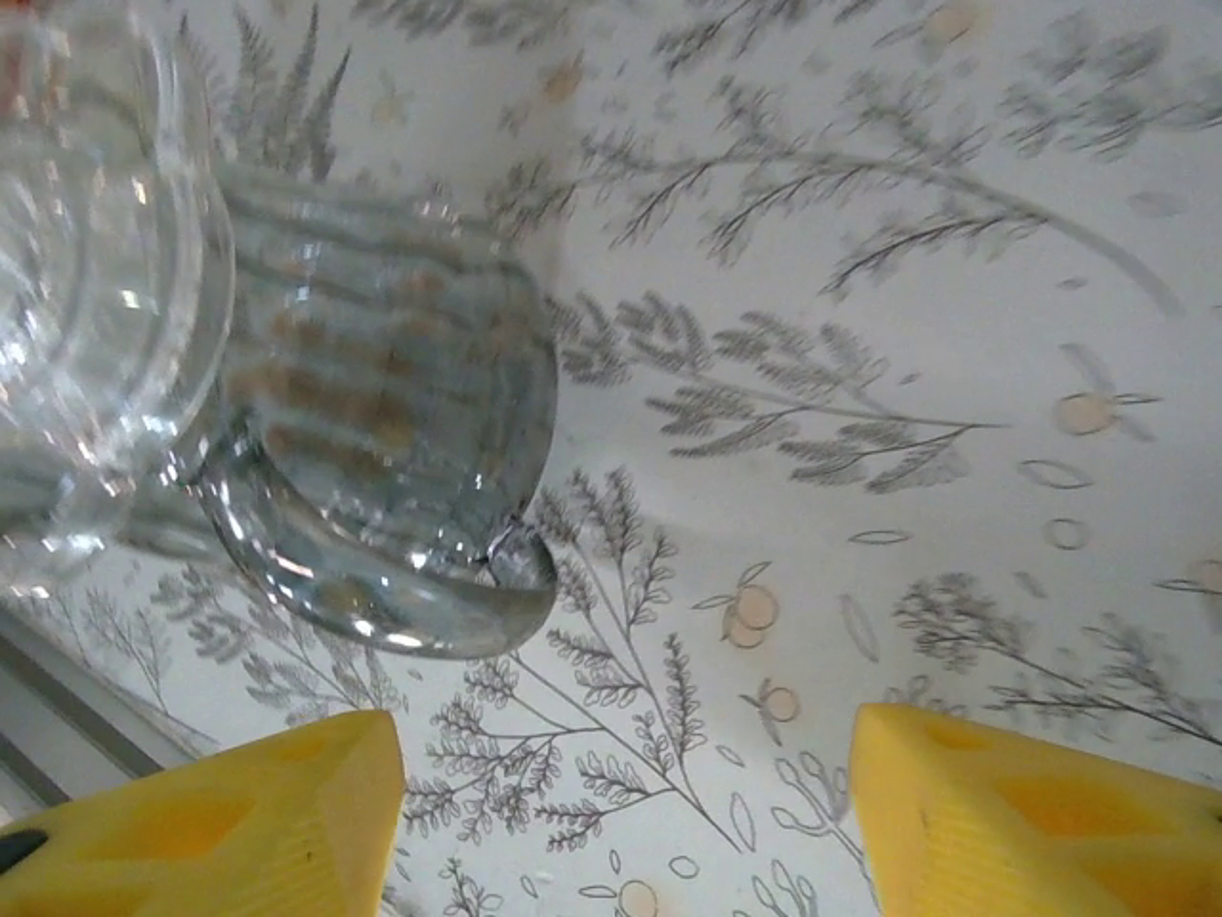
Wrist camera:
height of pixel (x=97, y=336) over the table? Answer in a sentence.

Its height is 10.1 cm.

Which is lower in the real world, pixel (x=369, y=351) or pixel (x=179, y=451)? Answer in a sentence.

Pixel (x=369, y=351) is lower.

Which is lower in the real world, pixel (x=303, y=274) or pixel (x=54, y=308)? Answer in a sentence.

Pixel (x=303, y=274) is lower.

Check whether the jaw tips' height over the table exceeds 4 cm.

Yes.

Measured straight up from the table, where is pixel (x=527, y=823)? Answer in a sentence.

It's 0.0 cm up.

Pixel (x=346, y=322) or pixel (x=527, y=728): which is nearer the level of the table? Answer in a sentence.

It's pixel (x=527, y=728).

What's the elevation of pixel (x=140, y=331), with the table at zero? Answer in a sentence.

Its height is 10.0 cm.

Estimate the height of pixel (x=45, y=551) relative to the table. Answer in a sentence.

Its height is 9.6 cm.

